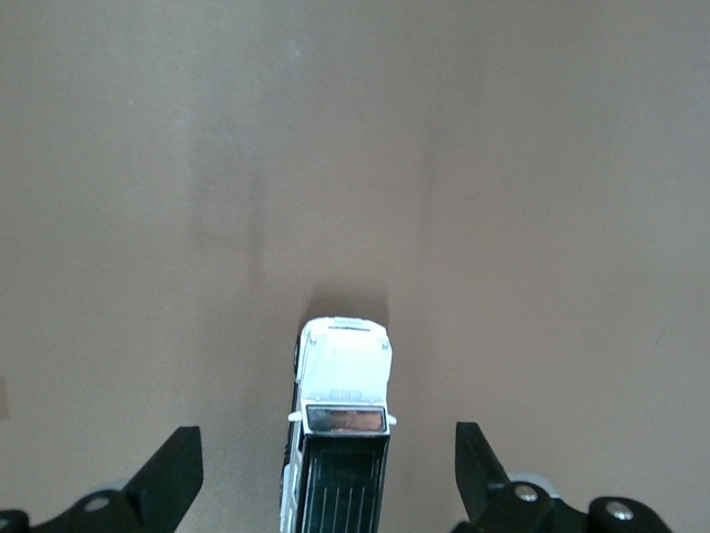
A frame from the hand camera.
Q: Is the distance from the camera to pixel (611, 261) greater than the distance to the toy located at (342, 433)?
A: Yep
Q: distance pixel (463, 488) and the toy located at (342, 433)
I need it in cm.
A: 8.4 cm
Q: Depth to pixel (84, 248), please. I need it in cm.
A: 21.9 cm
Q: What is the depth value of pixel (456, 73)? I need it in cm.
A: 25.3 cm
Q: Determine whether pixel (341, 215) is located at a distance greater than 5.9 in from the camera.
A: Yep
